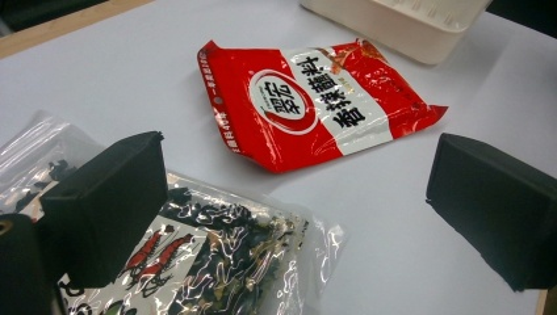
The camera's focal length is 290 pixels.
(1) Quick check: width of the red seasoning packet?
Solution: 207 millimetres
